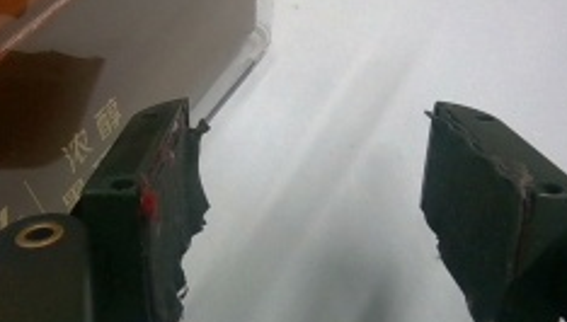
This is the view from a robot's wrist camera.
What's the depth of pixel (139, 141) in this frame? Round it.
Roughly 0.08 m
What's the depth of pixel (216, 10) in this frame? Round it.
Roughly 0.12 m
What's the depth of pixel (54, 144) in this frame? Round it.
Roughly 0.09 m
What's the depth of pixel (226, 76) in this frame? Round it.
Roughly 0.14 m
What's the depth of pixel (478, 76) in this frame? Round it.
Roughly 0.16 m
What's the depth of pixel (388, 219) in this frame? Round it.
Roughly 0.13 m
